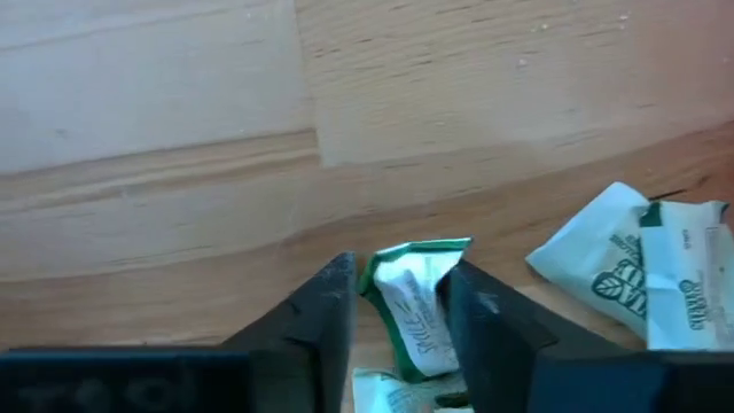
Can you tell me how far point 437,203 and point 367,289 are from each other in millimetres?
31

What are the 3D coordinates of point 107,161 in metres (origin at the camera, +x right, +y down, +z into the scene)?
(-0.068, -0.013, 0.095)

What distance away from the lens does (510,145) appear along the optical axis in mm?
98

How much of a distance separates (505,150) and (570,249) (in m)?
0.033

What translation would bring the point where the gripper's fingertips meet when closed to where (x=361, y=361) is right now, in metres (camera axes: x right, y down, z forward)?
(-0.013, 0.028, 0.005)

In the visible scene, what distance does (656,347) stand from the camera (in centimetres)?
9.9

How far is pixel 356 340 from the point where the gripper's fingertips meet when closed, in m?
0.025

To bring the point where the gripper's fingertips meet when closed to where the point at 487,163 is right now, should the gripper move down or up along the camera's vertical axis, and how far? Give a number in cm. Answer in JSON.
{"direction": "up", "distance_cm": 3.1}

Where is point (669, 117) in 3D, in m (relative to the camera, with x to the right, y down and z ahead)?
(0.079, -0.024, 0.097)

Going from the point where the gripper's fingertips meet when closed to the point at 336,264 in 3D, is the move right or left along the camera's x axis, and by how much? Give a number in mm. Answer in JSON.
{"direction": "left", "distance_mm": 19}

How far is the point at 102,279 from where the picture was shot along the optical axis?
10.5 cm

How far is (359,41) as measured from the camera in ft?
0.293

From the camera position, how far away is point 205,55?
0.292 feet

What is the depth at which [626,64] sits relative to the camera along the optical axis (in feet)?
0.304

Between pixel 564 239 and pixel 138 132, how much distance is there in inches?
4.60

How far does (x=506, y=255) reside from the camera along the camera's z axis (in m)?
0.107

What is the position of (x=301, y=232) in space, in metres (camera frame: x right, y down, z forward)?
(-0.019, 0.006, 0.103)

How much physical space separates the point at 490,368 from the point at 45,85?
12.3cm

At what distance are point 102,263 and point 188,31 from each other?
2.66 inches

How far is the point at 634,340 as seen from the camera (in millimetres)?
116

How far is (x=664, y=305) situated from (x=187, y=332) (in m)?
0.133

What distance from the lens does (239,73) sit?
0.091 m
